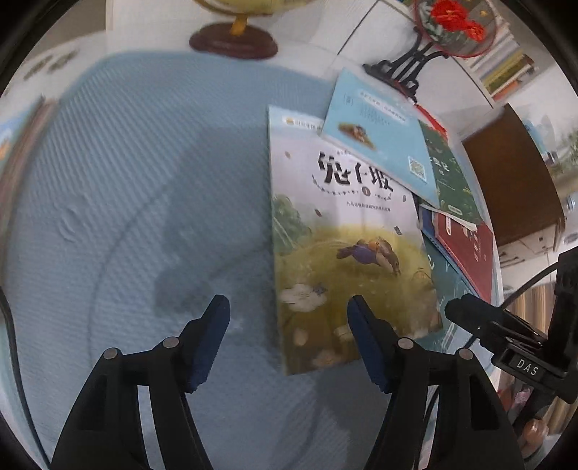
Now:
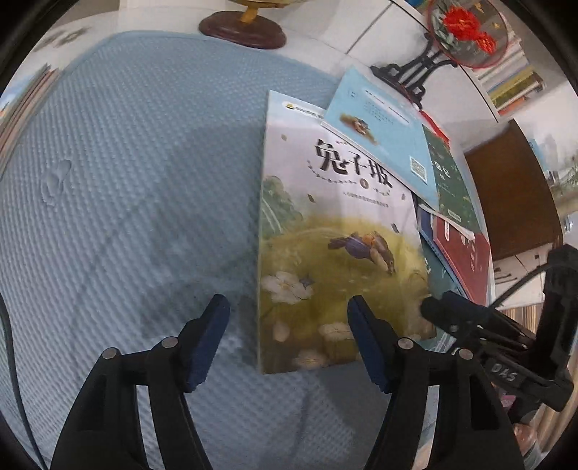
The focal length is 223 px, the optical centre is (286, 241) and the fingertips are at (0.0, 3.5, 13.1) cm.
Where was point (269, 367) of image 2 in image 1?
[293, 370]
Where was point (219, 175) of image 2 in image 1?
[228, 197]
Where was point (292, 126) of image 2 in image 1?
[294, 142]
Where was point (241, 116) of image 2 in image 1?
[244, 136]
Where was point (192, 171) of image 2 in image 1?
[203, 197]
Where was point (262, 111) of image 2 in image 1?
[263, 129]
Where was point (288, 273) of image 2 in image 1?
[303, 284]
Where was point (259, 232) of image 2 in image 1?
[273, 250]
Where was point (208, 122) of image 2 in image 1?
[212, 145]
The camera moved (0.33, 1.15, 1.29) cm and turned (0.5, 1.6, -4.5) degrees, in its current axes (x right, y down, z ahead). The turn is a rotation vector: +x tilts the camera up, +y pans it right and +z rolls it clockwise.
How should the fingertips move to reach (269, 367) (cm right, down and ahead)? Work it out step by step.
Same point in image 1: (293, 370)
Lens distortion: too large to triangulate
Depth by eye ~ 11.4 cm
Right of the camera ~ -1.0 cm
Down from the camera ~ 7.2 cm
From the fingertips = (right, down, depth) - fingertips = (-1.0, 7.2, 11.4) - (0.0, 3.5, 13.1) = (-1.0, 3.7, -1.7) cm
Between the fingers? no
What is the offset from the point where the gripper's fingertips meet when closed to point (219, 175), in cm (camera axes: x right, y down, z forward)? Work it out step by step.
Same point in image 1: (228, 197)
Lens distortion: too large to triangulate
Depth by eye ~ 13.5 cm
Right of the camera ~ -4.3 cm
Down from the camera ~ -4.3 cm
From the fingertips = (right, down, depth) - fingertips = (-4.3, -4.3, 13.5) - (0.0, 3.5, 13.1) = (-4.3, -7.8, 0.4) cm
Between the fingers? no
